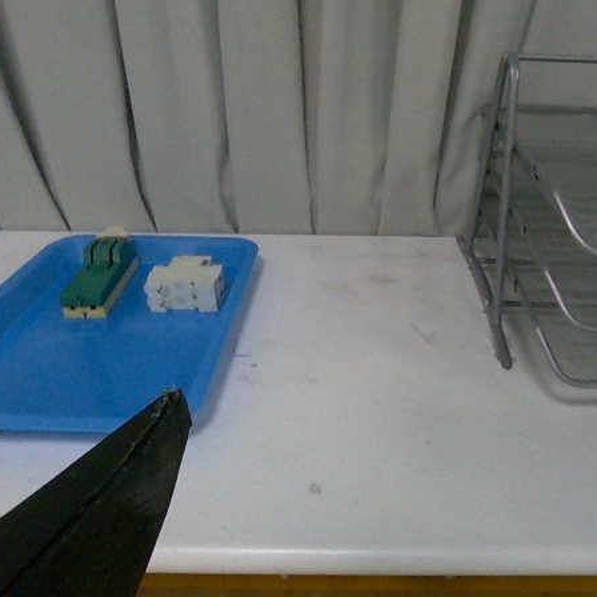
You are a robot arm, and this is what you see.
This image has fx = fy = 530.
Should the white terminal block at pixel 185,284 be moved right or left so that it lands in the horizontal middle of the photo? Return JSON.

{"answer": "right"}

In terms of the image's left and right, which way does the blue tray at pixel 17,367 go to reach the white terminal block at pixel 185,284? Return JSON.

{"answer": "right"}

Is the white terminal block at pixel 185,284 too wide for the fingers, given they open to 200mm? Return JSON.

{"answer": false}

